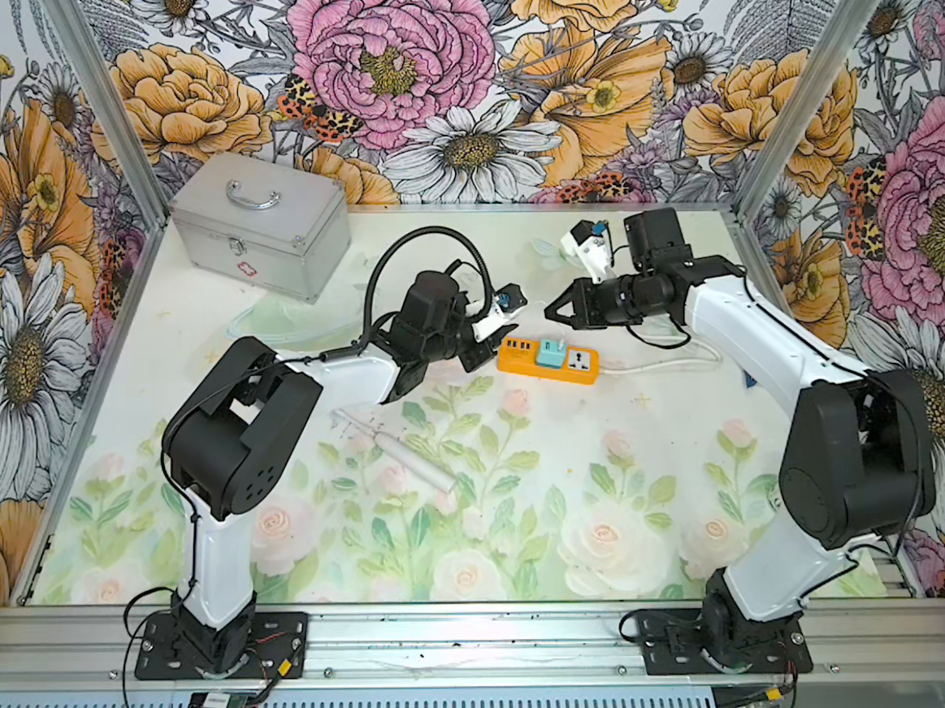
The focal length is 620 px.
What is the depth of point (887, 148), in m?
0.90
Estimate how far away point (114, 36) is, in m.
0.99
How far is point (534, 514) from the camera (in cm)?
86.2
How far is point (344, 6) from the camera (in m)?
0.95
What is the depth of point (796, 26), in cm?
98.6
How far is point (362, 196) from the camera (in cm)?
126.9
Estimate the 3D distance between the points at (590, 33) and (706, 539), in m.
0.77
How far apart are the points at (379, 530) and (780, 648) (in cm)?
51.5
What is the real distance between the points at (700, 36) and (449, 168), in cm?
48.7
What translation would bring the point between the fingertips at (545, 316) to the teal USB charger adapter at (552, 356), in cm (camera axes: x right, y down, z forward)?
2.1, 6.5, 5.2
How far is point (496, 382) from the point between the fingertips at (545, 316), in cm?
16.2
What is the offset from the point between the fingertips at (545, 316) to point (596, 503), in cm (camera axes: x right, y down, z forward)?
6.6, 26.3, -2.4
